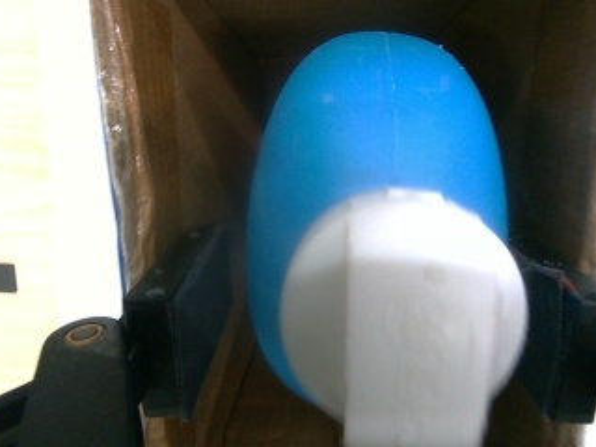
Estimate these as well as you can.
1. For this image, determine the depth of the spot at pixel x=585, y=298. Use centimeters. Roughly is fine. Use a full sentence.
The estimated depth of the spot at pixel x=585, y=298 from the camera is 6 cm.
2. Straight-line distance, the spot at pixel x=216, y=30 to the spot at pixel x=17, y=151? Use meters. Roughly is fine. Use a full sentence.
The direct distance between the spot at pixel x=216, y=30 and the spot at pixel x=17, y=151 works out to 0.20 m.
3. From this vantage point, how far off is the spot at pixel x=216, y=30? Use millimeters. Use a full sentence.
From where the picture was taken, the spot at pixel x=216, y=30 is about 145 mm away.
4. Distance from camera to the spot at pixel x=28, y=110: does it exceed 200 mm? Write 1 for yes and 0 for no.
1
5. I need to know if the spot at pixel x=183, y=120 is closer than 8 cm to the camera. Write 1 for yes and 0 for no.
0
